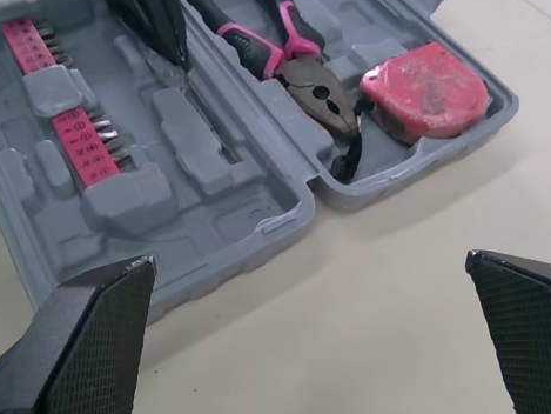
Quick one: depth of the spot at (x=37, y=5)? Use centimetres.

25.8 centimetres

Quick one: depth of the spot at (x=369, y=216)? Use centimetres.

22.2 centimetres

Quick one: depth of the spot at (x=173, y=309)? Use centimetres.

18.9 centimetres

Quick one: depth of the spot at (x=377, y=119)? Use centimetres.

24.4 centimetres

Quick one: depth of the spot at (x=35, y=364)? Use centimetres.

5.9 centimetres

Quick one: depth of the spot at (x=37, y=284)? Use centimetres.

17.1 centimetres

